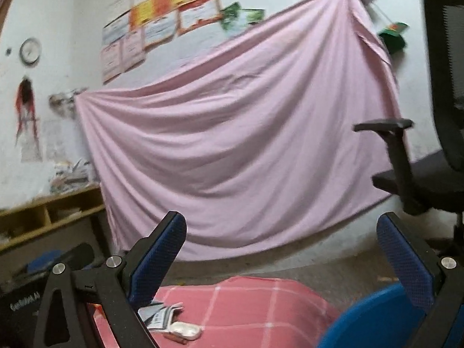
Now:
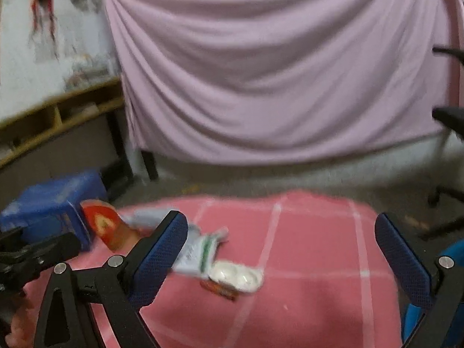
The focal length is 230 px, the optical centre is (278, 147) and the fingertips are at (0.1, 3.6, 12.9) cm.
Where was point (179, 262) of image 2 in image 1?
[150, 323]
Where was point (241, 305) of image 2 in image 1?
[187, 346]
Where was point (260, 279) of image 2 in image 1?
[199, 331]
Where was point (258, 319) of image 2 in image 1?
out of view
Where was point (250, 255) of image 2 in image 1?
[196, 318]
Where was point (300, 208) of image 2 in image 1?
[234, 287]
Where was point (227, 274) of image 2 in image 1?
[180, 329]
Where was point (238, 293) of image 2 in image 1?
[186, 339]
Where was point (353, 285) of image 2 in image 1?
[259, 332]
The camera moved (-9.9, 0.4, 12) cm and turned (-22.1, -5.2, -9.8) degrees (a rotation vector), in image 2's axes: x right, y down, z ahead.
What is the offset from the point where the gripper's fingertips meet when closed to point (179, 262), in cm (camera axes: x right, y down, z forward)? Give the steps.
Same point in image 1: (150, 323)
Lens distortion: too large to triangulate
Depth: about 20.4 cm
Right of the camera: about -10.4 cm
Down from the camera: about 12.2 cm
Offset = (right, down, depth) - fingertips = (-10.4, 12.2, 20.4) - (0.1, 3.6, 12.9) = (-10.5, 8.6, 7.5) cm
Between the fingers? no
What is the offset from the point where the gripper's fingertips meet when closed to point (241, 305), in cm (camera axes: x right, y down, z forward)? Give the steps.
Same point in image 1: (187, 346)
Lens distortion: too large to triangulate
Depth: about 16.7 cm
Right of the camera: about -3.2 cm
Down from the camera: about 14.1 cm
Offset = (right, down, depth) - fingertips = (-3.2, 14.1, 16.7) - (0.1, 3.6, 12.9) = (-3.3, 10.5, 3.8) cm
Between the fingers? no
